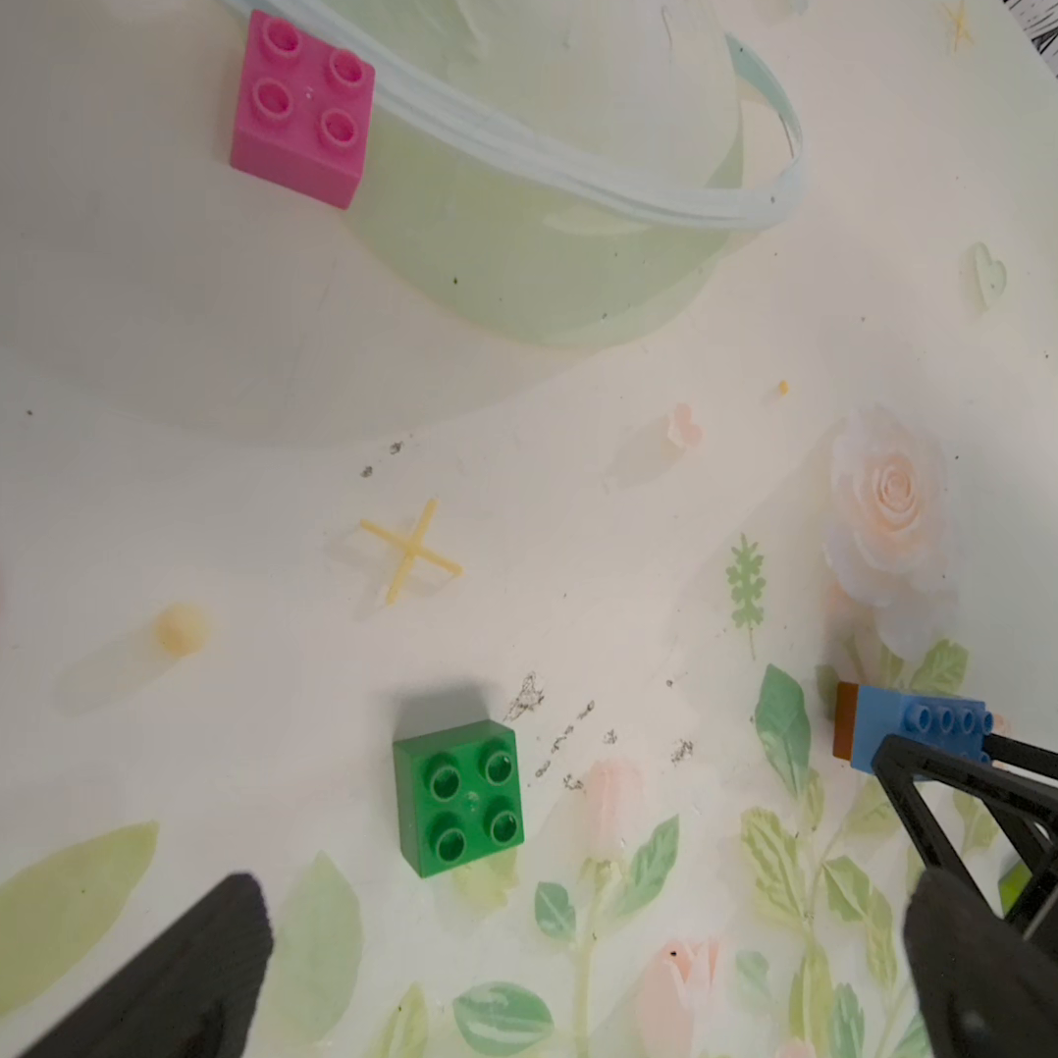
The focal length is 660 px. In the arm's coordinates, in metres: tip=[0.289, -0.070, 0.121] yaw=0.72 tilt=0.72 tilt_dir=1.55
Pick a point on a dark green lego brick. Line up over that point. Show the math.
Dark green lego brick: pixel (459, 772)
Where the gripper would land: (401, 744)
Gap right in the picture ≈ 0.012 m
Gap up in the picture ≈ -0.006 m
Picture right, in the arm's axes = (cos(yaw), sin(yaw)) = (cos(0.72), sin(0.72)) = (0.752, 0.659)
Picture up, in the arm's axes = (-sin(yaw), cos(yaw)) = (-0.659, 0.752)
Move = gap right · picture right + gap up · picture up = 0.012 · (0.752, 0.659) + (-0.006) · (-0.659, 0.752) = (0.013, 0.003) m
Target = tip + move = (0.289, -0.070) + (0.013, 0.003) = (0.302, -0.067) m
Distance to move = √(0.013² + 0.003²) = 0.013 m
Lined up before moving (within 0.02 m)? 0.013 < 0.02, so yes
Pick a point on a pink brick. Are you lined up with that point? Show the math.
Pink brick: pixel (302, 114)
Where the gripper would land: (401, 744)
Gap right in the picture ≈ -0.029 m
Gap up in the picture ≈ 0.160 m
Picture right, in the arm's axes = (cos(yaw), sin(yaw)) = (cos(0.72), sin(0.72)) = (0.752, 0.659)
Picture up, in the arm's axes = (-sin(yaw), cos(yaw)) = (-0.659, 0.752)
Move = gap right · picture right + gap up · picture up = -0.029 · (0.752, 0.659) + 0.160 · (-0.659, 0.752) = (-0.127, 0.101) m
Target = tip + move = (0.289, -0.070) + (-0.127, 0.101) = (0.162, 0.031) m
Distance to move = √((-0.127)² + 0.101²) = 0.162 m
Lined up (within 0.02 m)? 0.162 ≥ 0.02, so no
